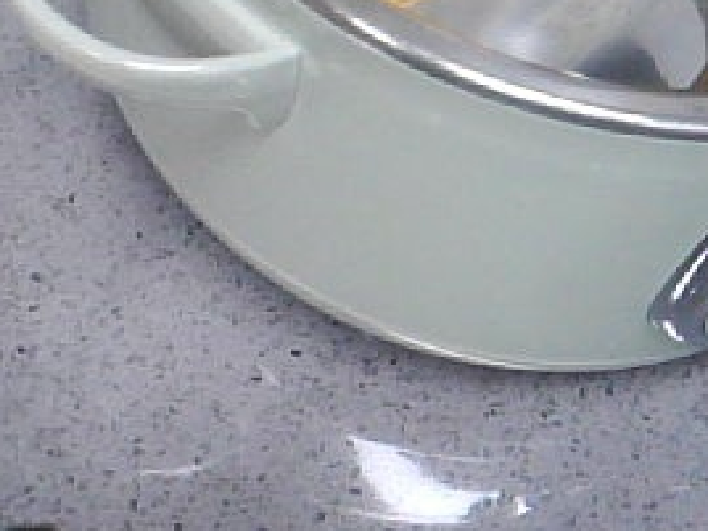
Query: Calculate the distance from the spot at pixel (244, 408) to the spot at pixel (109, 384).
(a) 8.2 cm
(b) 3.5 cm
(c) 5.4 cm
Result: (b)
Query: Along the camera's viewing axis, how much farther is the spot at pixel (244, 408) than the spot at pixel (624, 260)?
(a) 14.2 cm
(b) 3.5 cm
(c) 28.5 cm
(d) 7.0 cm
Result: (d)
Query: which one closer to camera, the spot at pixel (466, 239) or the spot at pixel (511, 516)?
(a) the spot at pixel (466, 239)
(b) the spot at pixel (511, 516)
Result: (a)
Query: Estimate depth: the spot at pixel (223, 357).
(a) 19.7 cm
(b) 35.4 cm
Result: (b)
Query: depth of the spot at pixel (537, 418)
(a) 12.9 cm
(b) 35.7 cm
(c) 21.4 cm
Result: (b)
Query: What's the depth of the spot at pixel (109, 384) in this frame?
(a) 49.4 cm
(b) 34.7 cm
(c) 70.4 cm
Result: (b)
